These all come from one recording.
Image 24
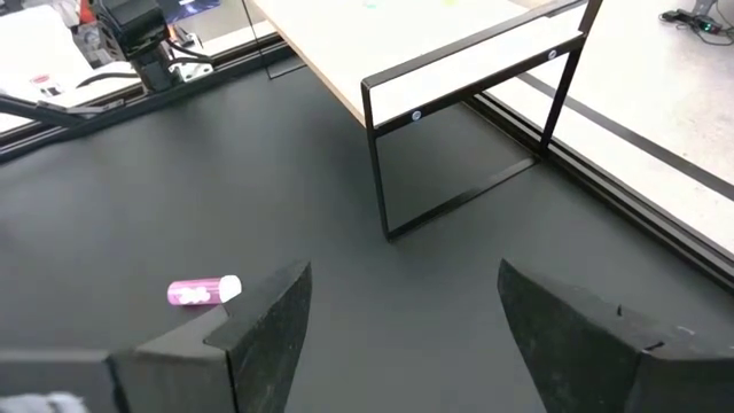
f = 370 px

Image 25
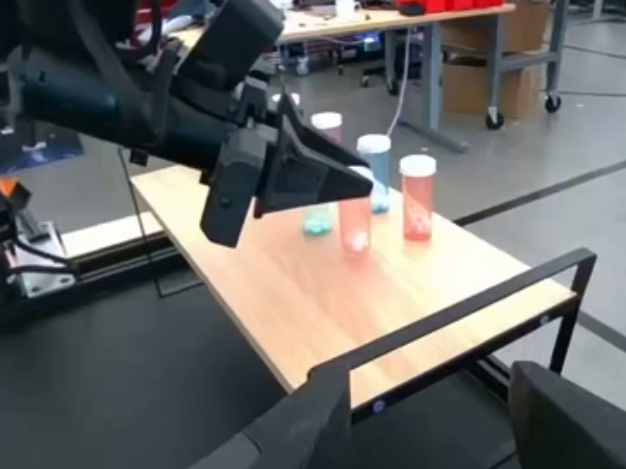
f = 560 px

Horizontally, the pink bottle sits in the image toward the right.
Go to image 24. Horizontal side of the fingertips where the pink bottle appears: left
